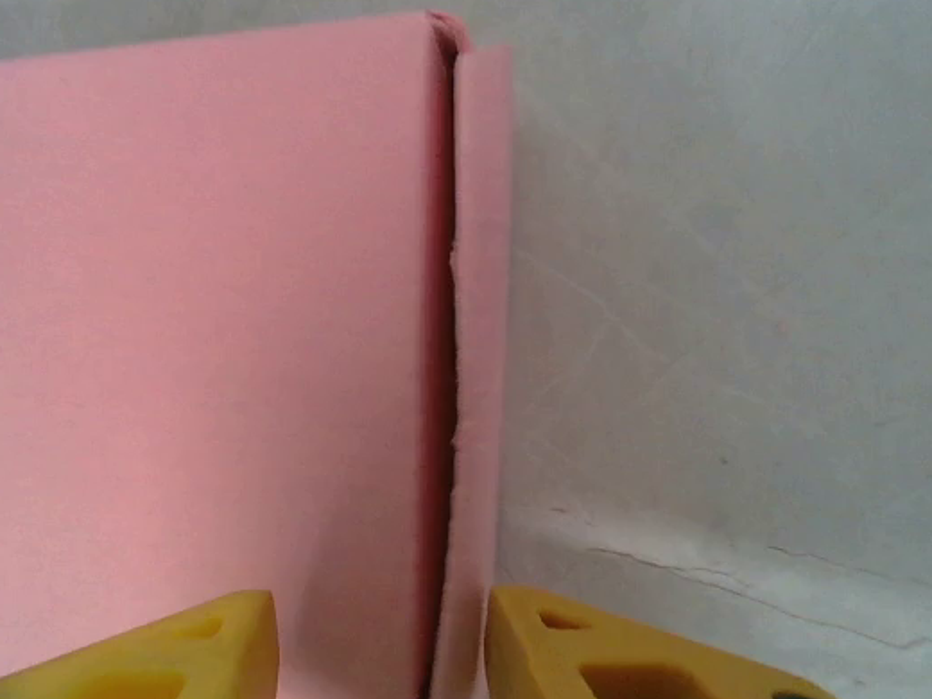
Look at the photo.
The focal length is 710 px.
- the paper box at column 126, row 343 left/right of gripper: left
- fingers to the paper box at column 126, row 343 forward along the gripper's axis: 3.6 cm
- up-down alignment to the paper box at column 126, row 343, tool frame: up 2.5 cm
